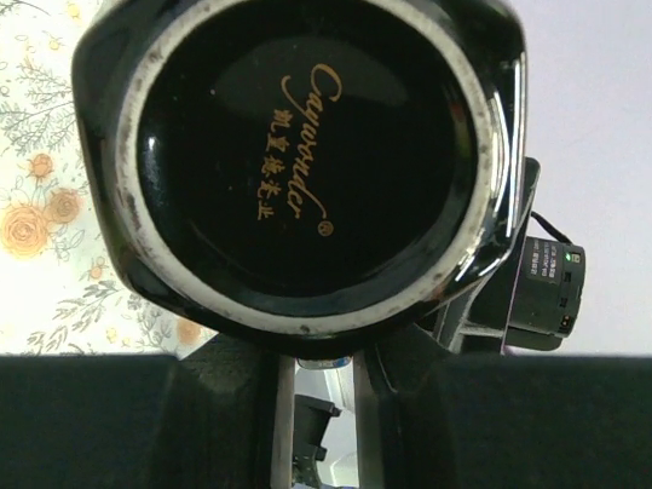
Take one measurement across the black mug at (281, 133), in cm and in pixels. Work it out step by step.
True size ~ 6.3 cm
Edge pixels: (80, 133), (523, 133)
Size in the image = 523 - 80 = 443 px
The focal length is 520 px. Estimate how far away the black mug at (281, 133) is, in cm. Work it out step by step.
Distance from the camera = focal length * true size / size in the image = 520 * 6.3 / 443 = 7.4 cm
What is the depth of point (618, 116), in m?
0.621
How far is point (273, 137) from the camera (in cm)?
7.7
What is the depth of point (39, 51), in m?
0.432
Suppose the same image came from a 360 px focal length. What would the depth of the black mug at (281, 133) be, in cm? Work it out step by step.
Distance from the camera = focal length * true size / size in the image = 360 * 6.3 / 443 = 5.1 cm
